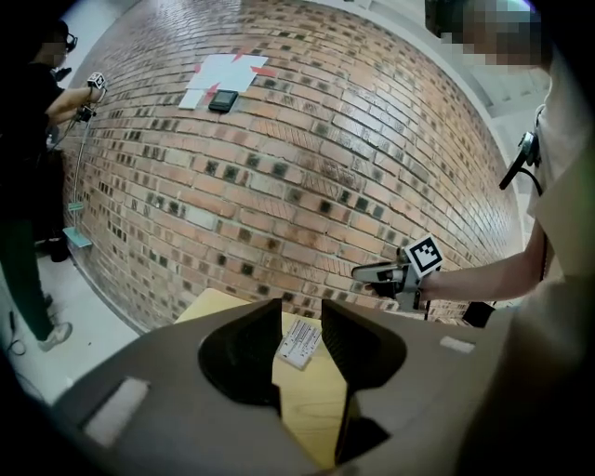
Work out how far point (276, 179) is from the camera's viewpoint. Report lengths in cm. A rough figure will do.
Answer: 43 cm.
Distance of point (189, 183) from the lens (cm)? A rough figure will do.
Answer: 40 cm.
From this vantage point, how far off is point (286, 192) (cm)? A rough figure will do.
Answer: 44 cm.
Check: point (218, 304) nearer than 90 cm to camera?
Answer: Yes.
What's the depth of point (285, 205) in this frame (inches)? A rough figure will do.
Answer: 18 in.
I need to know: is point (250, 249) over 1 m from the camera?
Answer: No.
